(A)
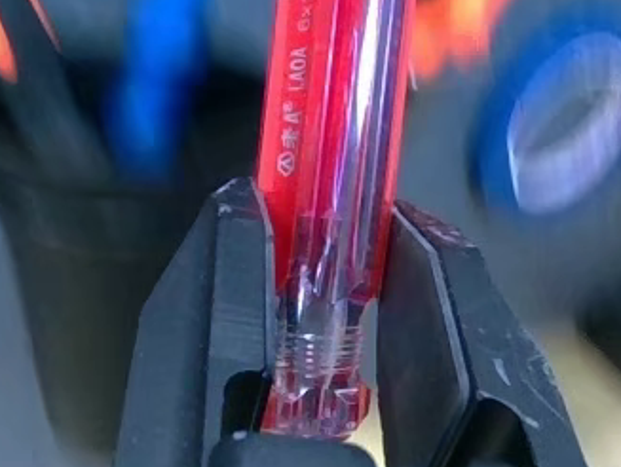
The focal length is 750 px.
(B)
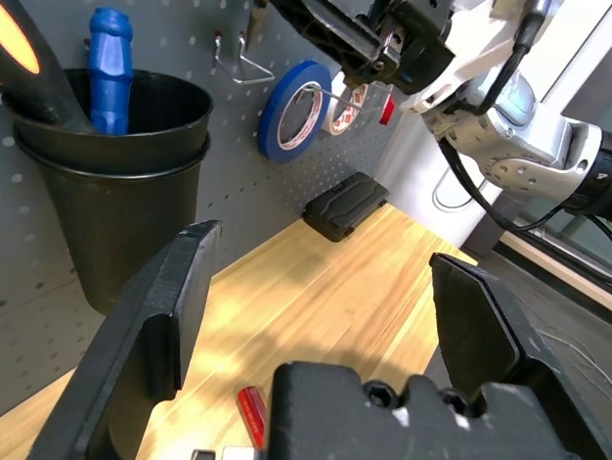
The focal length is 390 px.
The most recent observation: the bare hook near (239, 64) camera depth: 0.323 m
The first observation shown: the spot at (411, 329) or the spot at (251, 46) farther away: the spot at (251, 46)
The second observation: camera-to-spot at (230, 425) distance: 0.386 m
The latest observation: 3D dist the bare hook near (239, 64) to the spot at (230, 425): 0.342 m
